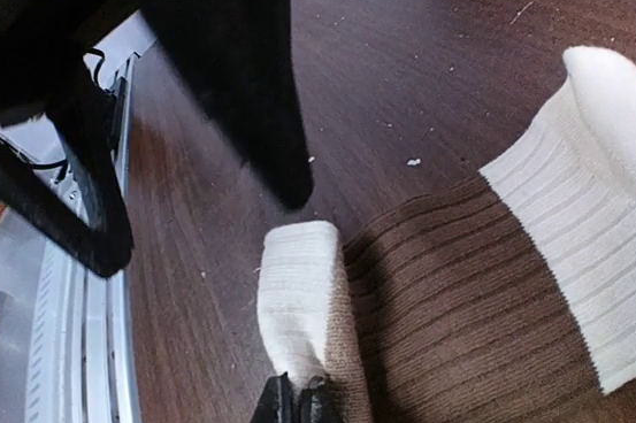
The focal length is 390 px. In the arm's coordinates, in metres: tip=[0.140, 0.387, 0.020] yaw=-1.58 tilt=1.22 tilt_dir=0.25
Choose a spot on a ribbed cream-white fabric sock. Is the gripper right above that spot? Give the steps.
Ribbed cream-white fabric sock: pixel (488, 306)
Spot straight below the gripper: (329, 399)
Error right in the picture ≈ 0.050 m
Error up in the picture ≈ 0.015 m
Picture right, in the arm's axes = (cos(yaw), sin(yaw)) = (cos(-1.58), sin(-1.58)) = (-0.009, -1.000)
Picture up, in the arm's axes = (-sin(yaw), cos(yaw)) = (1.000, -0.009)
Move = error right * picture right + error up * picture up = 0.050 * (-0.009, -1.000) + 0.015 * (1.000, -0.009) = (0.015, -0.050) m
New position = tip + move = (0.140, 0.387) + (0.015, -0.050) = (0.155, 0.337) m
Length of the move = sqrt(0.015^2 + (-0.050)^2) = 0.052 m
Lined up (within 0.02 m)? 0.052 >= 0.02, so no
